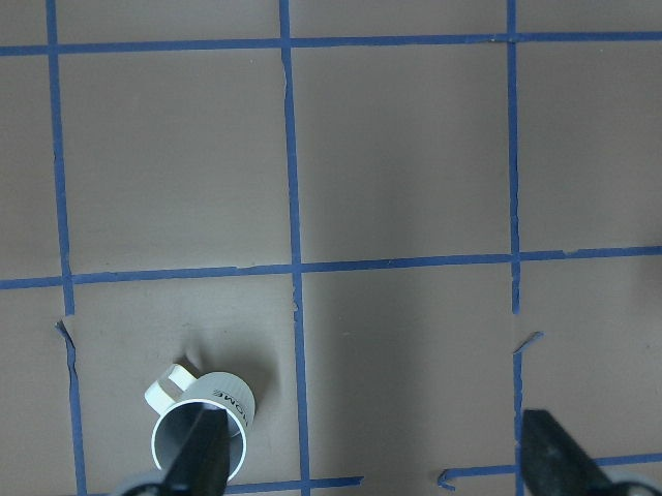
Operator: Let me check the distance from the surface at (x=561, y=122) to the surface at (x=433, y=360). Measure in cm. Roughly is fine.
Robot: roughly 30 centimetres
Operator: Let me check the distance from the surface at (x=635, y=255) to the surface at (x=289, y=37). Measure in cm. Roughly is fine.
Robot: roughly 45 centimetres
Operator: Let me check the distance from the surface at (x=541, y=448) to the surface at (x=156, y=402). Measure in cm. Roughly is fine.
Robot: roughly 44 centimetres
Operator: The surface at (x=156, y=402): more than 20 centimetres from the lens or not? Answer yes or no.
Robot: Yes
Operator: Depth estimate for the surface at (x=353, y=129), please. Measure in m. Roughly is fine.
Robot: Close to 0.52 metres.
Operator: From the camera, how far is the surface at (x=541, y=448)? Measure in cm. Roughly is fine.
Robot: 13 centimetres or so.
